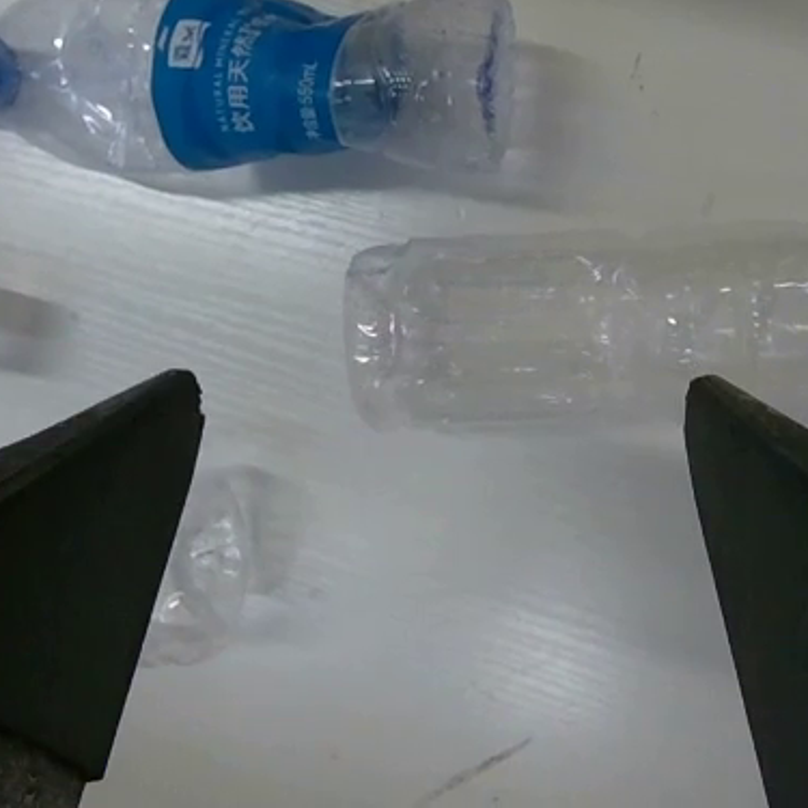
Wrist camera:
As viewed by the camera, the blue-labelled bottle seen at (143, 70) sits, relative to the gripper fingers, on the left.
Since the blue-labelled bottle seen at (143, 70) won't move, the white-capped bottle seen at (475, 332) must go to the left in the image to meet it.
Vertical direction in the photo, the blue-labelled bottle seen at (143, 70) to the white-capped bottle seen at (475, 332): down.
